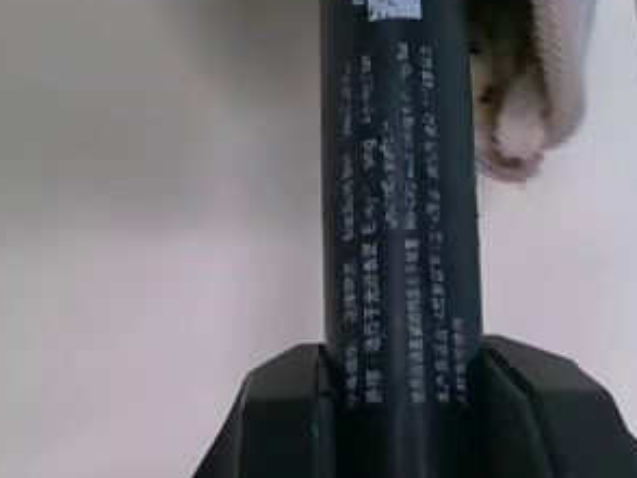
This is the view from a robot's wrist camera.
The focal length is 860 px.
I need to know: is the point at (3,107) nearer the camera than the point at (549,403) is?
no
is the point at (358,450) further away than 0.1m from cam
no
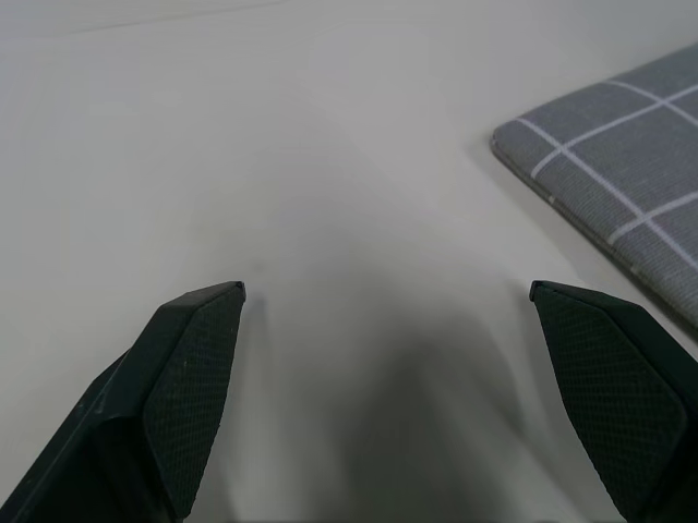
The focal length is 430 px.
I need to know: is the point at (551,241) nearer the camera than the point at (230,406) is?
no
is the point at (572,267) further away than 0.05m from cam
yes
